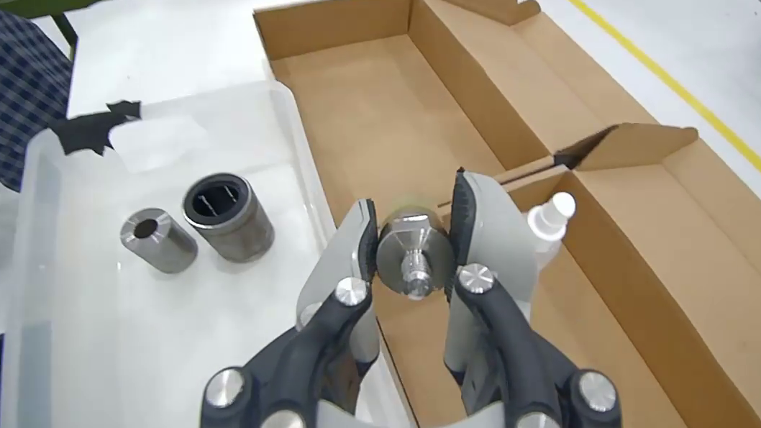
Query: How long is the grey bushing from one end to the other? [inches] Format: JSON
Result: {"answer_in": 2.4}
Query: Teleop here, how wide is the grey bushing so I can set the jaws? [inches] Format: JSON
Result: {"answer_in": 1.6}
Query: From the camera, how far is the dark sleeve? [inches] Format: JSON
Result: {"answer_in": 10.0}
